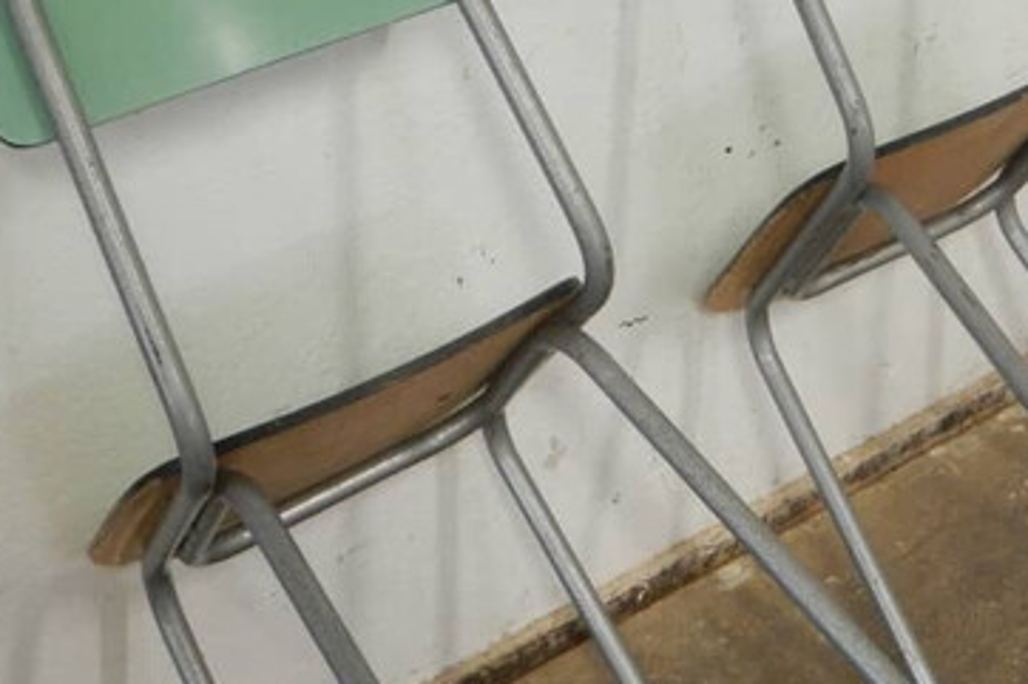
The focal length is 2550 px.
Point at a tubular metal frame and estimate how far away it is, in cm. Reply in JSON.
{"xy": [268, 529], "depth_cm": 147.1}
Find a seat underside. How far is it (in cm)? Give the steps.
Pixel: (339, 424)
Opposite edges: (89, 549), (577, 288)
Size in the image = √((577 - 89)² + (549 - 288)²) = 553 px
True size ≈ 34.5 cm
Depth = focal length × true size / size in the image = 2550 × 34.5 / 553 = 159.1 cm
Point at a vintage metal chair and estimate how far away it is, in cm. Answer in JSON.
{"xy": [191, 15], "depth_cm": 148.8}
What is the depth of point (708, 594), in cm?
211.9
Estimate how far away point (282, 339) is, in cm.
170.7
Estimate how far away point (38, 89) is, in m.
1.417
